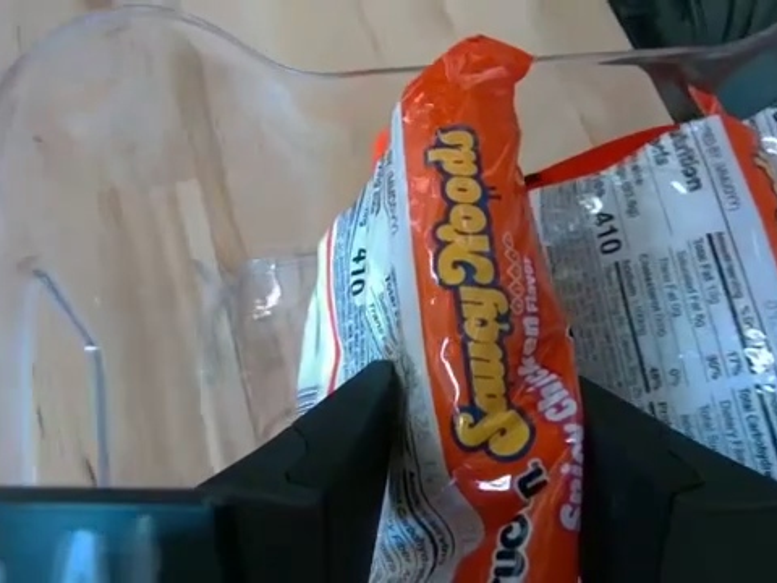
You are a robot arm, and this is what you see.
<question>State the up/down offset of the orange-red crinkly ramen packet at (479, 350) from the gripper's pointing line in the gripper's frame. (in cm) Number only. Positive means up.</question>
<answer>+2.1</answer>
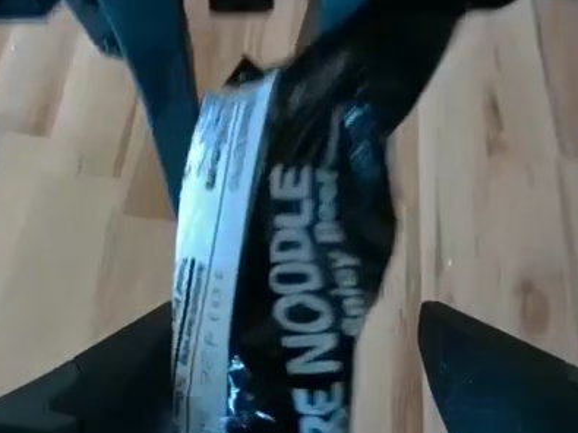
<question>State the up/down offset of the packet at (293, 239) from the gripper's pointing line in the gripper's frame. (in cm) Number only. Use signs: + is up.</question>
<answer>+3.0</answer>
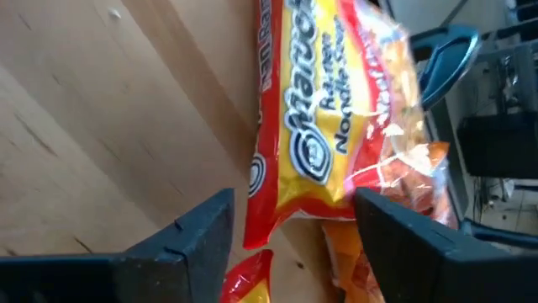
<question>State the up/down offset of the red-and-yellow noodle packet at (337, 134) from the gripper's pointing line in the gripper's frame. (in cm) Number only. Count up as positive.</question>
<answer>+2.4</answer>
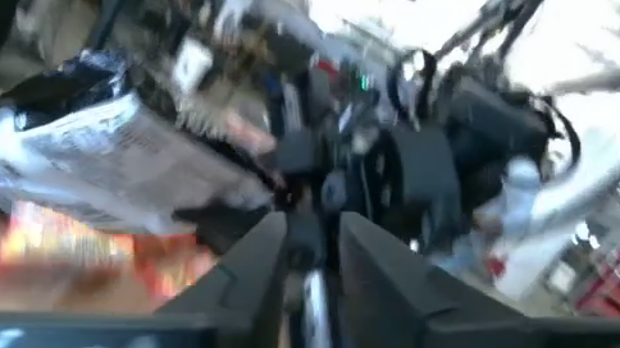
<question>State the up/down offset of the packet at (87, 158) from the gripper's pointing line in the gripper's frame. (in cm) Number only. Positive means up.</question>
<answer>+0.3</answer>
